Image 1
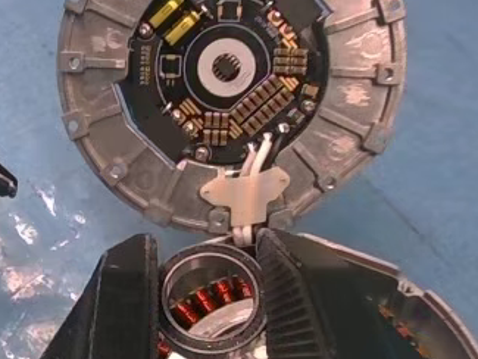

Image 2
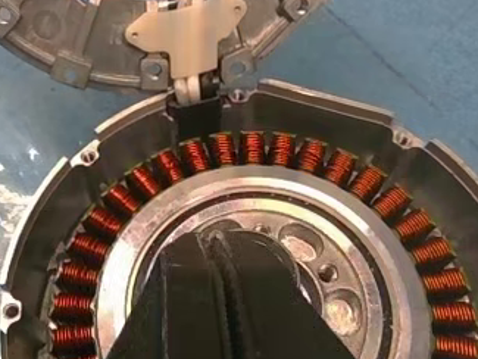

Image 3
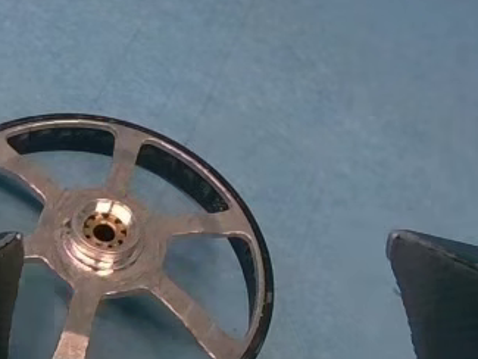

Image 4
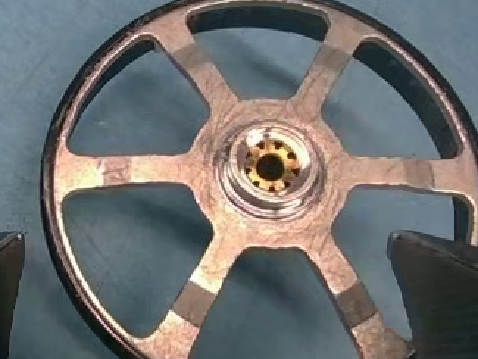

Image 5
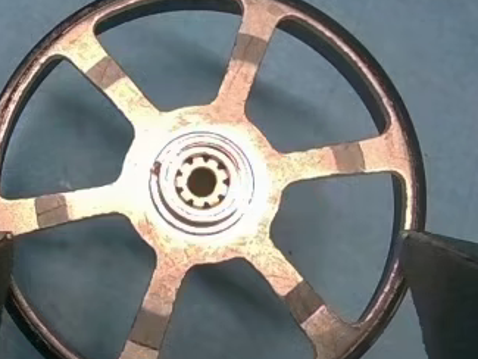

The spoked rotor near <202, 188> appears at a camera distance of 0.105 m.
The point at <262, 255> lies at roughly 0.104 m from the camera.
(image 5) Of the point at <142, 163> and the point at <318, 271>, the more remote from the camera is the point at <318, 271>.
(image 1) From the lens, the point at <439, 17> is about 0.285 m away.
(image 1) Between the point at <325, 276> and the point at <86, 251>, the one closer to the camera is the point at <325, 276>.
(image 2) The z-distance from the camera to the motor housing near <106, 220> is 0.119 m.
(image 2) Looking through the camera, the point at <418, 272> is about 0.118 m away.
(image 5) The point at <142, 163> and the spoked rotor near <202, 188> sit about 0.012 m from each other.
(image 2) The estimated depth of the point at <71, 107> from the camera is 0.156 m.
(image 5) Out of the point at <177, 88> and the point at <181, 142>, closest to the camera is the point at <181, 142>.
